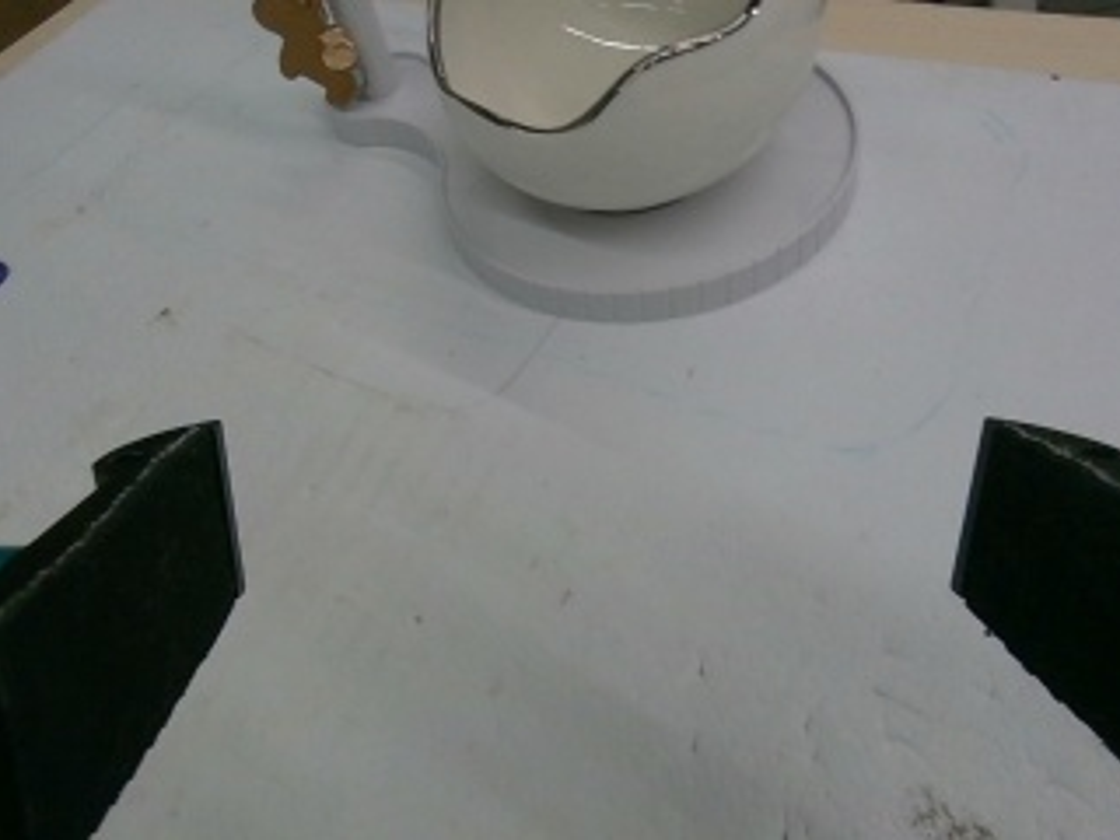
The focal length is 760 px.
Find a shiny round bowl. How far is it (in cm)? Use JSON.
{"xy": [614, 96], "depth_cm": 21.7}
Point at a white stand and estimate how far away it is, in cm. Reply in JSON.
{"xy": [659, 264], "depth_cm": 27.0}
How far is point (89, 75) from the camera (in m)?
0.483
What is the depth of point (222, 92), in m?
0.434
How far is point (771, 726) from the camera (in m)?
0.191
